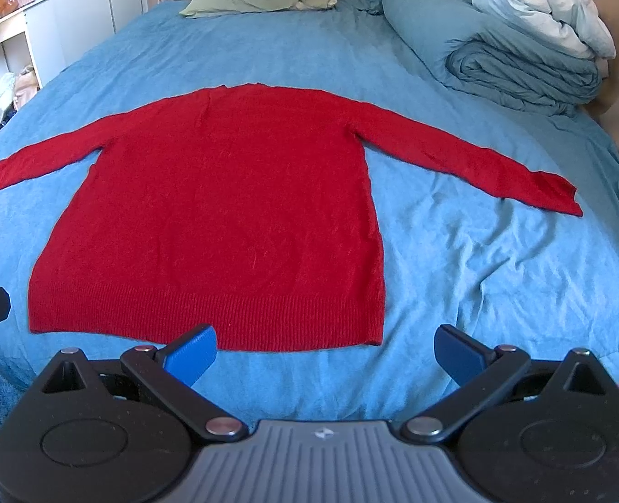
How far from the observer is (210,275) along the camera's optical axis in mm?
376

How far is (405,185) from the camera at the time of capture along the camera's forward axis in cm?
51.2

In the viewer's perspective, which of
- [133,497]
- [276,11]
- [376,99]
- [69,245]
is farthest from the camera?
[276,11]

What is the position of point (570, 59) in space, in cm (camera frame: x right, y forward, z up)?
(61.2, 53.6, 47.0)

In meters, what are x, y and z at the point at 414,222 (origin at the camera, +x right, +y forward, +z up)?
(0.145, 0.454, 0.041)

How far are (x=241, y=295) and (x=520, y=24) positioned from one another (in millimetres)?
853

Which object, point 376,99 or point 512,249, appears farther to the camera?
point 376,99

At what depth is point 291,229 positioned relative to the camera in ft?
1.413

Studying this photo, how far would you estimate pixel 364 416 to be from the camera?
287 mm

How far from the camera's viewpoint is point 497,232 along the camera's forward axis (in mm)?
448

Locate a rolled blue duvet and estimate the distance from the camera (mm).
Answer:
(525, 74), 607 mm

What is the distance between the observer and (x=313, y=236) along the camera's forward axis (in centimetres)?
42.4

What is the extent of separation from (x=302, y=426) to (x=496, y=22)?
37.32 inches

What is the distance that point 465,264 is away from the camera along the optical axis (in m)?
0.405

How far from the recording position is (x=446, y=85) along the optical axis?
0.716 meters

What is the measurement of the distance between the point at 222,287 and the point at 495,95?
76.0 centimetres

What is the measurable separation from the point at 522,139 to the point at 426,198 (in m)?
0.389

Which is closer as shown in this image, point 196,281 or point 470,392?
point 470,392
